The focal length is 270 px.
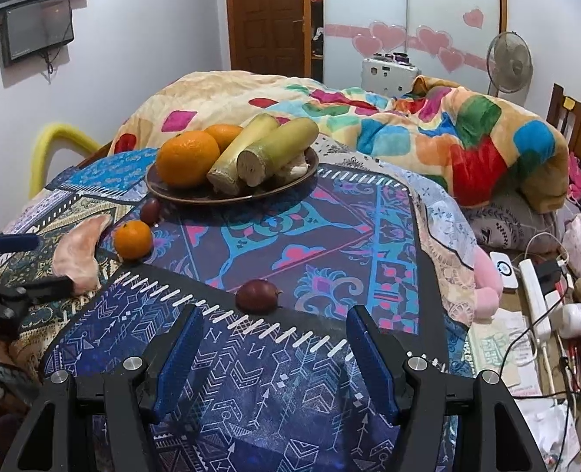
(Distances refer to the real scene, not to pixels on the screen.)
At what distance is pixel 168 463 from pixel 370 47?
2.200m

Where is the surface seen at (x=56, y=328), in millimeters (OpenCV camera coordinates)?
(-164, 64, 127)

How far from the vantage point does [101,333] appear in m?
0.133

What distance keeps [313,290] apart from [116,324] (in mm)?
133

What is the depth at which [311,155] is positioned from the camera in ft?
0.950

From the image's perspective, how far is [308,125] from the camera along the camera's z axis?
26.4 cm

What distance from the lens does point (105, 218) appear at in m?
0.220

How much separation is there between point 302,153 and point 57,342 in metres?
0.270

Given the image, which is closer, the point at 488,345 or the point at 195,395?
the point at 195,395

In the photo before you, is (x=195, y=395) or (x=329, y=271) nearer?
(x=195, y=395)

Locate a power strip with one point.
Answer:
[535,292]

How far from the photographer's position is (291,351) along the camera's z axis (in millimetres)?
138

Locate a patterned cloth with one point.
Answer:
[324, 235]

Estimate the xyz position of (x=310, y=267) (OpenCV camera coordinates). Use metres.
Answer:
(0.014, 0.022, 0.189)

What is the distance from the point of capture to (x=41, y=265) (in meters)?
0.178

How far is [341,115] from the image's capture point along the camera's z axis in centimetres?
60.7

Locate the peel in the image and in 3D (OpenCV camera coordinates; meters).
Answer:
[79,257], at (-0.171, 0.016, 0.169)

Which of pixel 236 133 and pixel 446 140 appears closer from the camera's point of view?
pixel 236 133

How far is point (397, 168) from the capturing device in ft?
1.568

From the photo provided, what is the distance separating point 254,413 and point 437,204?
0.476m
